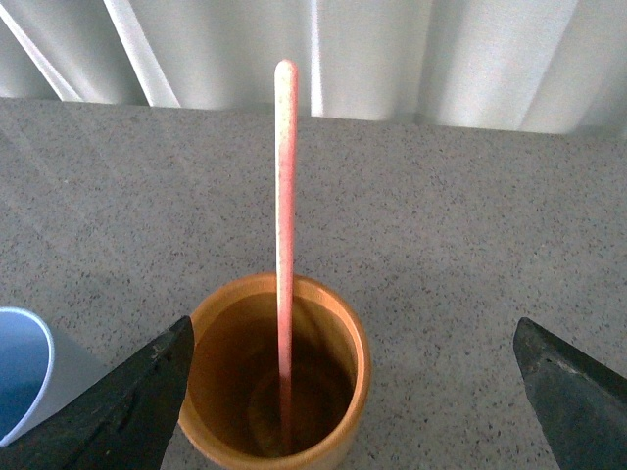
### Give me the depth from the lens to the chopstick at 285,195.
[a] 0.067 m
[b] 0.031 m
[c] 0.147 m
c

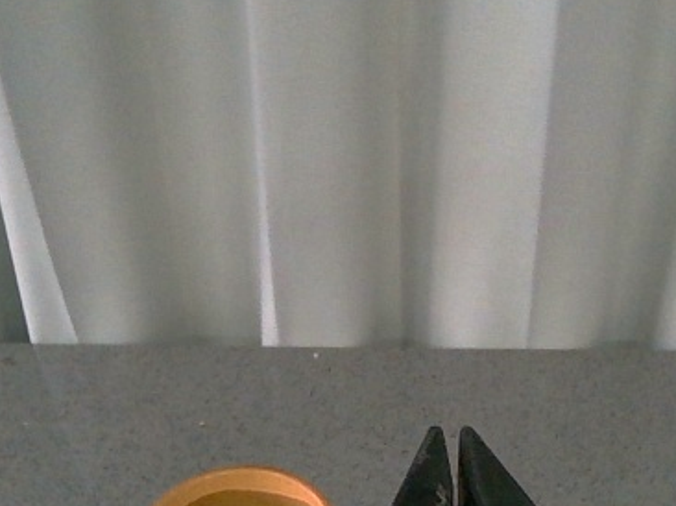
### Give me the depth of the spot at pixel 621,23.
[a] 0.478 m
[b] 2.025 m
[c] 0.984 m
a

